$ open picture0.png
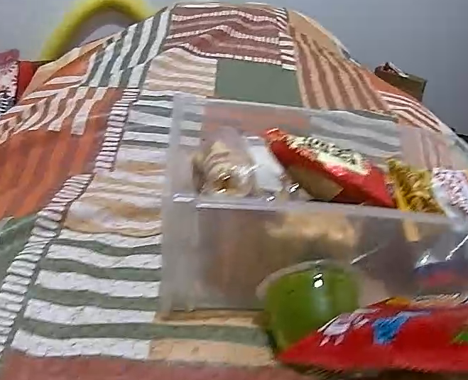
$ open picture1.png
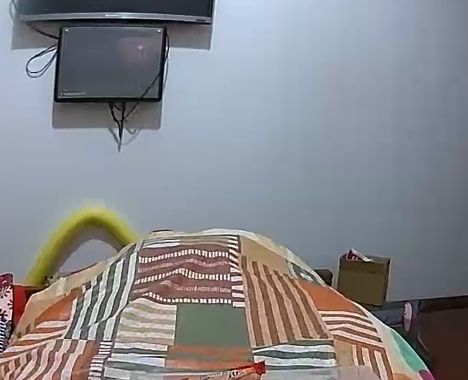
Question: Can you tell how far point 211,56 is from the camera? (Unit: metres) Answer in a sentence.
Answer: I'd estimate 1.665 metres.

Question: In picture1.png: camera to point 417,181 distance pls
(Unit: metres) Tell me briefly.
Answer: About 2.005 metres from the camera.

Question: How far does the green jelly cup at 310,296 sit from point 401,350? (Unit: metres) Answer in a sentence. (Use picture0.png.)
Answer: My estimate is 0.065 metres.

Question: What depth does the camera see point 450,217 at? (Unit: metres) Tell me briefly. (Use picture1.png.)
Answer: Roughly 2.101 metres.

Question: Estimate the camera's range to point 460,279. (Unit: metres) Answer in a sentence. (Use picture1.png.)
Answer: Its depth is about 2.210 metres.

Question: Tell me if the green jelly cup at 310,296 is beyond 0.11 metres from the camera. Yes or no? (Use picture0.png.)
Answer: yes

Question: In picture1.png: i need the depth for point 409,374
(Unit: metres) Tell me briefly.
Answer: 0.590 metres, roughly.

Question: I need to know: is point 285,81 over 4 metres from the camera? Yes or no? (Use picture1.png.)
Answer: no

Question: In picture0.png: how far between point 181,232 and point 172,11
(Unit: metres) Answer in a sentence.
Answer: I get 0.605 metres.

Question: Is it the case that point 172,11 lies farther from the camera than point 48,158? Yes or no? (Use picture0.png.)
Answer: yes

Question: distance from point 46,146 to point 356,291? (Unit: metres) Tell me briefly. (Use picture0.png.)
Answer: Best guess: 0.328 metres.

